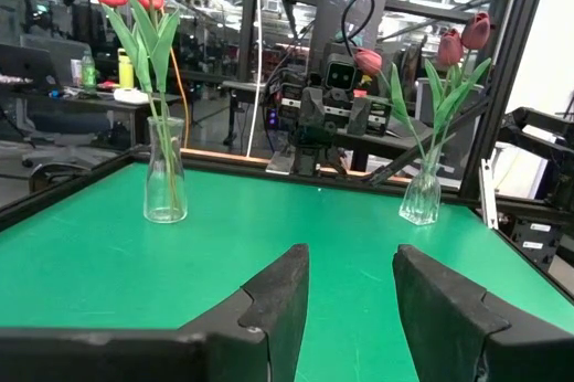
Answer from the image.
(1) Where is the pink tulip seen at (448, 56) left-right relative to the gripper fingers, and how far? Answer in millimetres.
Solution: Probably 156mm to the right.
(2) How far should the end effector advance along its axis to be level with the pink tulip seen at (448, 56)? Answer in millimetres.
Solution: The pink tulip seen at (448, 56) is 406mm ahead.
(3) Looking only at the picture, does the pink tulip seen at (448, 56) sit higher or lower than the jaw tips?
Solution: In the picture, the pink tulip seen at (448, 56) appears higher than the jaw tips.
